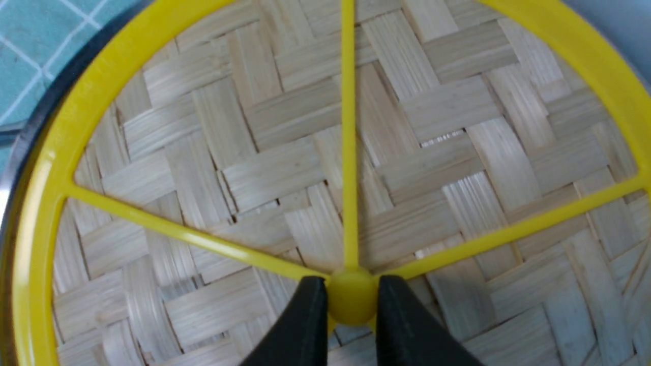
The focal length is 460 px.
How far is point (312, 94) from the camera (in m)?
0.134
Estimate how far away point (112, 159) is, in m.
0.138
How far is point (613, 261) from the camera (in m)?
0.124
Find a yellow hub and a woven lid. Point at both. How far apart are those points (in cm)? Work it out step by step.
Yellow hub: pixel (353, 283), depth ≈ 11.5 cm
Woven lid: pixel (491, 140), depth ≈ 12.9 cm
Difference in the image plane ≈ 5.4 cm
Depth difference = 12.9 - 11.5 = 1.4 cm
Distance = sqrt(difference in the image plane^2 + depth difference^2) = sqrt(5.4^2 + 1.4^2) = 5.6 cm
